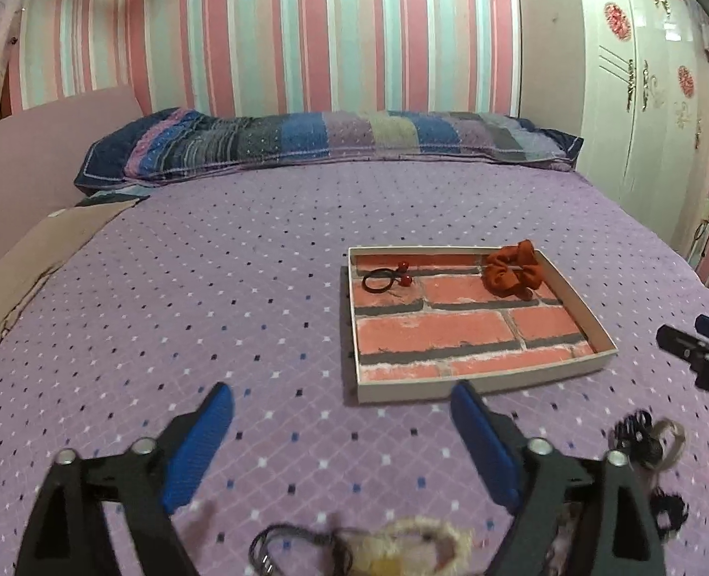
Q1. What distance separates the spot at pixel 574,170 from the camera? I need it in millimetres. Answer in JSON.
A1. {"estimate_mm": 1078}

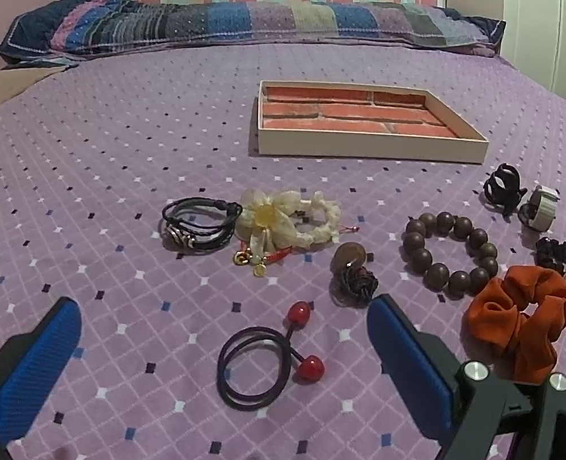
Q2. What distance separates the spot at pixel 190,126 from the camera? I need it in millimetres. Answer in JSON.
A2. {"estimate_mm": 513}

